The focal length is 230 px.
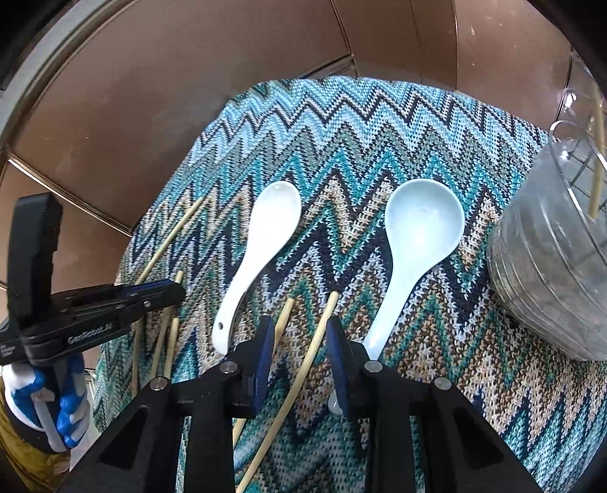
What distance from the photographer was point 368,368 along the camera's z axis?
7.8 cm

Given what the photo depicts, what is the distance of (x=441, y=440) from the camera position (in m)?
0.043

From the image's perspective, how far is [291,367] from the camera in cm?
13.9

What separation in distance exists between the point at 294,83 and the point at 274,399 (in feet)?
1.120

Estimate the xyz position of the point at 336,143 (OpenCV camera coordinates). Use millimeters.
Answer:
(34, -111, 192)

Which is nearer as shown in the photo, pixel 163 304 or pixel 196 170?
pixel 163 304

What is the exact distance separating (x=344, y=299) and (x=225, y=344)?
0.296ft

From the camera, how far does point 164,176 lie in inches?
12.85

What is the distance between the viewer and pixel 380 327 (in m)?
0.120

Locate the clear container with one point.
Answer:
(550, 265)

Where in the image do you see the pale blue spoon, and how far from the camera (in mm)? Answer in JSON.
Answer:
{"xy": [413, 243], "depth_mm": 129}

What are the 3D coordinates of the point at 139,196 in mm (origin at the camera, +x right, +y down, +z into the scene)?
(-274, -115, 315)

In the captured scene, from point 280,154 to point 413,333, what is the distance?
0.630 ft

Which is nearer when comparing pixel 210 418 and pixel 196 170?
pixel 210 418

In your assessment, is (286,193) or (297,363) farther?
(286,193)

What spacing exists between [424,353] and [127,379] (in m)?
0.284

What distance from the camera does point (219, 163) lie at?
239 mm

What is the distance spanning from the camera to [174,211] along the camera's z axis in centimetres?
23.5

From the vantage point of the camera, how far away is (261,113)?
0.248 m
